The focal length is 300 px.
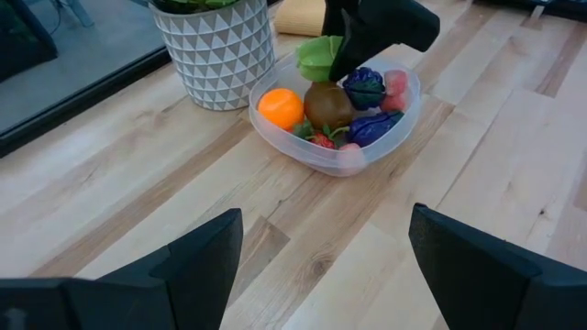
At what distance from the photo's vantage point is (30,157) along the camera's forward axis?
0.370 metres

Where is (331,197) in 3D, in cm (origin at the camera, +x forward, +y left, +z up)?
(30.1, -3.6, -3.0)

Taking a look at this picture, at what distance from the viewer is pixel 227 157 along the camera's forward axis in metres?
0.346

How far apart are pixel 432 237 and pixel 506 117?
345 mm

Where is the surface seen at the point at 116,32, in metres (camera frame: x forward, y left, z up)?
(2.443, 1.490, 1.127)

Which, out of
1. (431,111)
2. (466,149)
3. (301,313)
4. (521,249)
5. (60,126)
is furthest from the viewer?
(60,126)

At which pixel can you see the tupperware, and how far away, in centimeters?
(314, 157), 28.1 centimeters

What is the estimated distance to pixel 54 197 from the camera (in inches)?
12.91

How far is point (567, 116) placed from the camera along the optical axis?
13.56 inches

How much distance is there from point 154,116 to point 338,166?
270mm

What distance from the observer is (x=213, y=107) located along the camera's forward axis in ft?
1.284

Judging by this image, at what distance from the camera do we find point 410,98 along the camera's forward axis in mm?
317

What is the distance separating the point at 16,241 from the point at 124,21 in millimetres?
2914

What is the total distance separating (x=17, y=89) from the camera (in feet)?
6.641

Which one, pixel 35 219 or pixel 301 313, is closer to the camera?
pixel 301 313

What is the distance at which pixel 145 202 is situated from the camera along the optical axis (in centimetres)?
31.4

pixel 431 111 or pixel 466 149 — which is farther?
pixel 431 111

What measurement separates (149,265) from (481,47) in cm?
53.1
